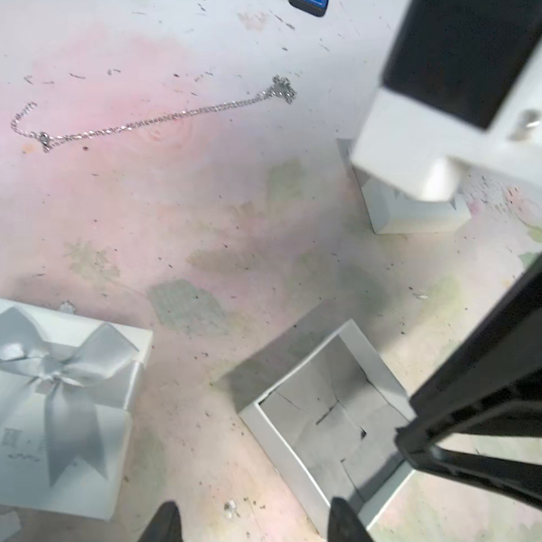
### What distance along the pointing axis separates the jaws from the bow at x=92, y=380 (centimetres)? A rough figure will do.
6

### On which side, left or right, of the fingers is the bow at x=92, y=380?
left

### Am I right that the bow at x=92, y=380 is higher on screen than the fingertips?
yes

